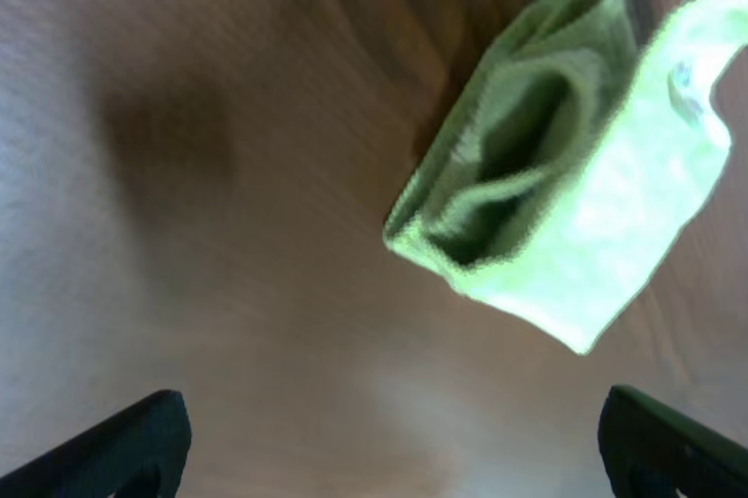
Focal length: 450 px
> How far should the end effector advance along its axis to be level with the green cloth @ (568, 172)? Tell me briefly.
About 5.6 cm along the axis.
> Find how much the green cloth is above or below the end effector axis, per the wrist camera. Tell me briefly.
About 3.5 cm up.
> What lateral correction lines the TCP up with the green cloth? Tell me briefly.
5.4 cm right, roughly.
